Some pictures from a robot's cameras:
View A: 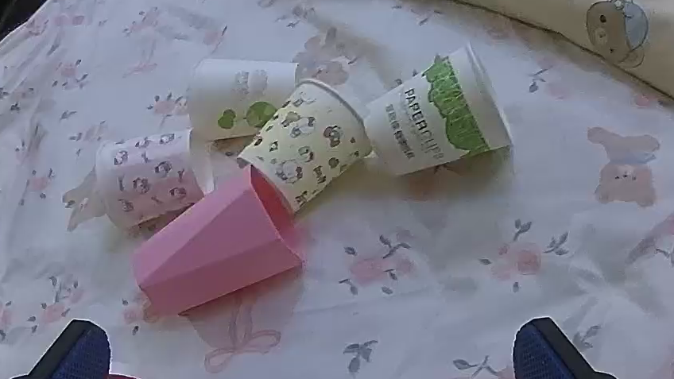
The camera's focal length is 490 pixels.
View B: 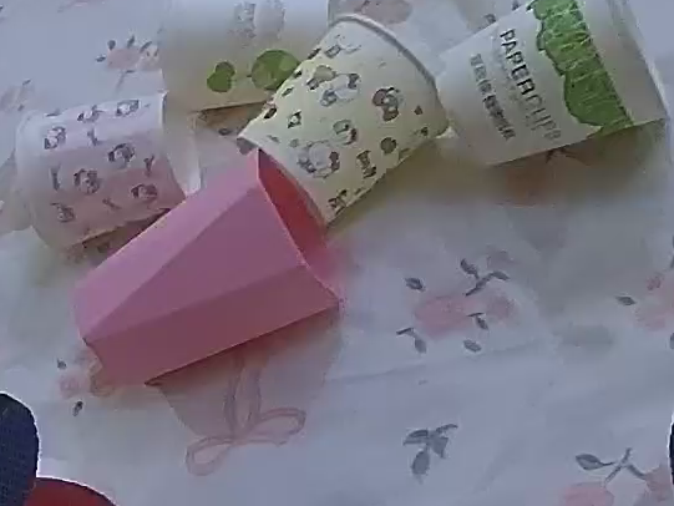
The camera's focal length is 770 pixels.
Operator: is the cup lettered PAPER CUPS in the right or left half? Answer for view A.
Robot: right
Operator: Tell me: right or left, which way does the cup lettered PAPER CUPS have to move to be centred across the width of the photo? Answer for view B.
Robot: left
